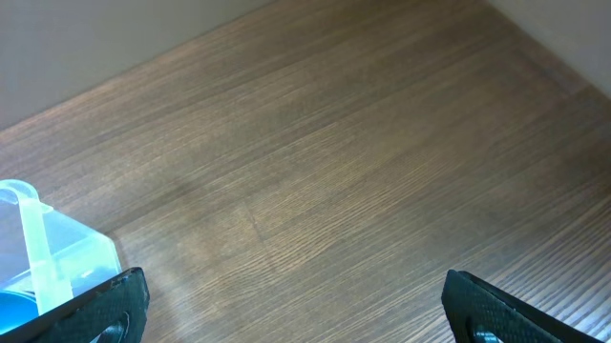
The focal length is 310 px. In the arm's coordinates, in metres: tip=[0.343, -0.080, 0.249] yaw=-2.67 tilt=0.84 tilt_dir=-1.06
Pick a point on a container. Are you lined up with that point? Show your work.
Container: pixel (58, 267)
Where the gripper would land if lowered vertically: (311, 299)
Error right in the picture ≈ -0.201 m
Error up in the picture ≈ 0.019 m
Picture right, in the arm's axes = (cos(yaw), sin(yaw)) = (cos(-2.67), sin(-2.67)) = (-0.891, -0.454)
Picture up, in the arm's axes = (-sin(yaw), cos(yaw)) = (0.454, -0.891)
Move = error right × picture right + error up × picture up = -0.201 × (-0.891, -0.454) + 0.019 × (0.454, -0.891) = (0.188, 0.074) m
Target = tip + move = (0.343, -0.080) + (0.188, 0.074) = (0.531, -0.006) m
Distance to move = √(0.188² + 0.074²) = 0.202 m
Lined up (within 0.02 m)? 0.202 ≥ 0.02, so no
